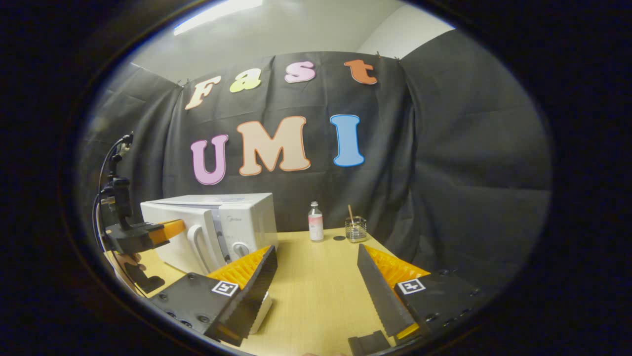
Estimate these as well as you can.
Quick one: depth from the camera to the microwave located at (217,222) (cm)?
30.3 centimeters.
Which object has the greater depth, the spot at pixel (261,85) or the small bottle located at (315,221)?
I'd go with the spot at pixel (261,85).
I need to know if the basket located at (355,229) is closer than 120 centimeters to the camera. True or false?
true
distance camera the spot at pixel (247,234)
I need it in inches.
About 12.4 inches from the camera.
